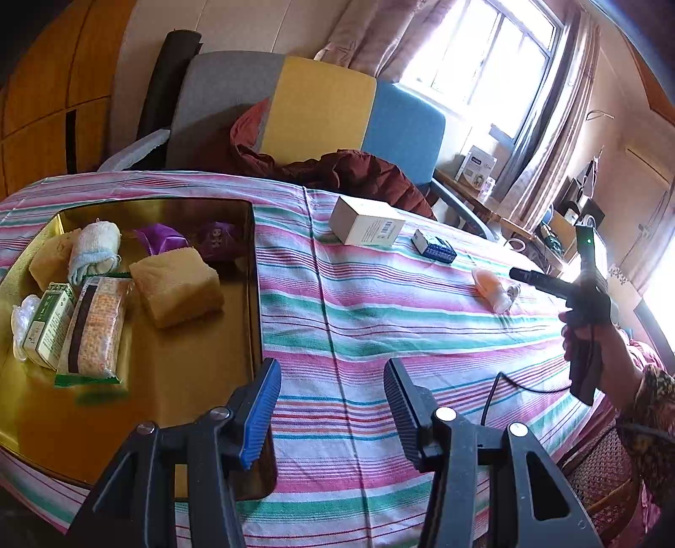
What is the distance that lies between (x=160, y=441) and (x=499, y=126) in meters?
2.025

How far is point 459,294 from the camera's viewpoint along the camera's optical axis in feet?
1.192

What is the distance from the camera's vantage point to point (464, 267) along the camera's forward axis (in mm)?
450

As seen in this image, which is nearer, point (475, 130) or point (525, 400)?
point (525, 400)

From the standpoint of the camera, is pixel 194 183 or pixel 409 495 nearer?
pixel 409 495

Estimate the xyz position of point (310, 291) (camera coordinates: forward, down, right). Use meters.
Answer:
(0.262, -0.001, -0.022)

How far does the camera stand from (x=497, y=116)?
115.0cm

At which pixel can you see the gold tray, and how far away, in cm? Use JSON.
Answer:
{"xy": [253, 295], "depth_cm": 17.4}

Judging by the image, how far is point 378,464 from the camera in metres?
0.153

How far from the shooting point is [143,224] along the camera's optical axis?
23.6cm

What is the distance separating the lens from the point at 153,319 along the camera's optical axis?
16.2 centimetres

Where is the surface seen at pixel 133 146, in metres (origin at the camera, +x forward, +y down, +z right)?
(0.515, -0.449, -0.607)

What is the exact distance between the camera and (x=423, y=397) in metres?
0.085

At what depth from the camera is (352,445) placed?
159mm

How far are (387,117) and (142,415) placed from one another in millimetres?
1134

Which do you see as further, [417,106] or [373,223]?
[417,106]

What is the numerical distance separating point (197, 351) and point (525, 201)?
78.13 inches

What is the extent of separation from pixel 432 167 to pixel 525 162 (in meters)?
1.016
